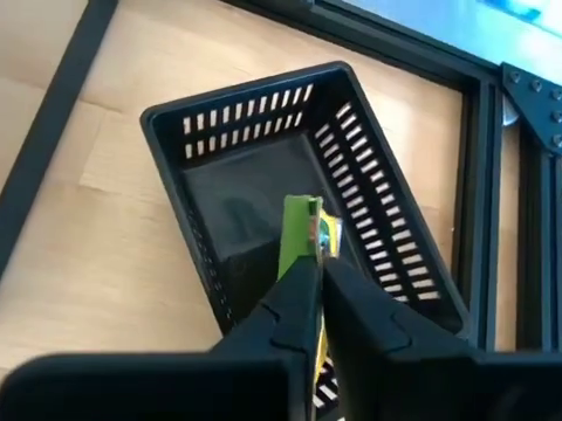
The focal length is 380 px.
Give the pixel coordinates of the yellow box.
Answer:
[315,239]

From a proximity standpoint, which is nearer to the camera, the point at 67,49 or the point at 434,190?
the point at 67,49

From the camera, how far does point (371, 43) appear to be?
26.7 centimetres

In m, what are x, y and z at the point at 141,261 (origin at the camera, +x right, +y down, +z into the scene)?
(-0.075, 0.027, 0.205)

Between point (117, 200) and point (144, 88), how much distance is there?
71 millimetres

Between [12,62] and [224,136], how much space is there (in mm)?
125

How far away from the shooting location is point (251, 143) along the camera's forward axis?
0.759 feet

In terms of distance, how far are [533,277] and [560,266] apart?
0.02 m

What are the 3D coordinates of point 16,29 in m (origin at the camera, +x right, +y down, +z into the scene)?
(-0.150, -0.103, 0.217)

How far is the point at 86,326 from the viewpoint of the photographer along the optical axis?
19.1cm

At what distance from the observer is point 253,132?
8.75 inches

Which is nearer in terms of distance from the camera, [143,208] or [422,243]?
[422,243]

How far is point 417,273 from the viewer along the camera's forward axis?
21.4 cm

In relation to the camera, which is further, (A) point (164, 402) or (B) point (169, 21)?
(B) point (169, 21)

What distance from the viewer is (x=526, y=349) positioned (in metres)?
0.24

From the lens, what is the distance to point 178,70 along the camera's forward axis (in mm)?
237

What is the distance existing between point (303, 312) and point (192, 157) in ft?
0.53

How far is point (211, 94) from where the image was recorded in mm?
181
